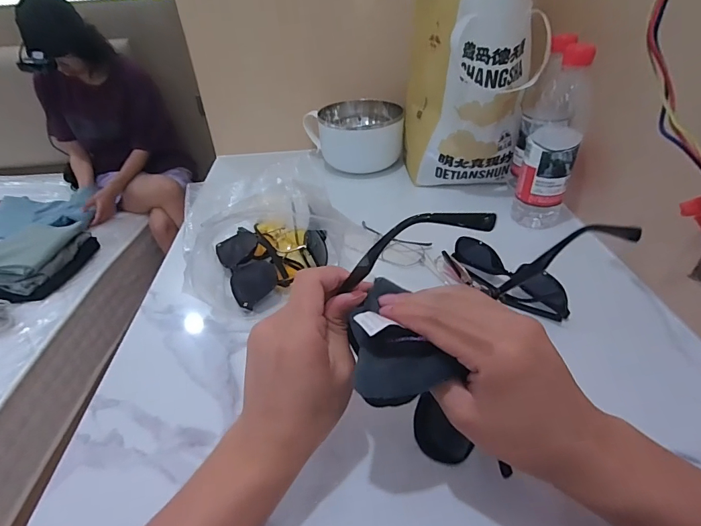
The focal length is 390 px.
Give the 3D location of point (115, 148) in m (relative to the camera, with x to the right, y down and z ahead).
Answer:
(-0.948, -0.461, 1.591)

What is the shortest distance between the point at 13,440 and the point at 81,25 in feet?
4.07

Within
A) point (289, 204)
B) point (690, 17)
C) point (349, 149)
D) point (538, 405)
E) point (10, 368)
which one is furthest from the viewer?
point (10, 368)

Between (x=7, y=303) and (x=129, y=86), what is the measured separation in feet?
2.94

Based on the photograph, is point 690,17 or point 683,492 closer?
point 683,492

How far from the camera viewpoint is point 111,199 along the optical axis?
1500mm

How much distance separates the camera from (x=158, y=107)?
1.65 m

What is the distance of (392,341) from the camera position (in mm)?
249

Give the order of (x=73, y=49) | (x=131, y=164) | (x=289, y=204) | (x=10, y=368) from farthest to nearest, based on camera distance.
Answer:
1. (x=131, y=164)
2. (x=73, y=49)
3. (x=10, y=368)
4. (x=289, y=204)

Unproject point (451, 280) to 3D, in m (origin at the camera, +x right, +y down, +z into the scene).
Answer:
(0.124, 0.021, 0.484)

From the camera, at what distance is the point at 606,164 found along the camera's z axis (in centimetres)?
49.9

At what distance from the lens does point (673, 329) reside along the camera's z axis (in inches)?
15.86

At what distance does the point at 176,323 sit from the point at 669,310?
0.54 m

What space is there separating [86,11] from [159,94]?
351mm

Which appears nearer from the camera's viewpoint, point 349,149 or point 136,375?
point 136,375

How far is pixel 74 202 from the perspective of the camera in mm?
1513

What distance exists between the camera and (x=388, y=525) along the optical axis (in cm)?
27.4

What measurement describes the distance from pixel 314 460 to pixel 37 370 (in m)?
1.04

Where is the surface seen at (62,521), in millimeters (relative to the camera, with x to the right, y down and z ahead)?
(-211, 190, 290)

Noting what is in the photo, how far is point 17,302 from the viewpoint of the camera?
3.595 ft

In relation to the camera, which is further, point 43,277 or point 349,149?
point 43,277

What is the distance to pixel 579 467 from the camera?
21.4 cm
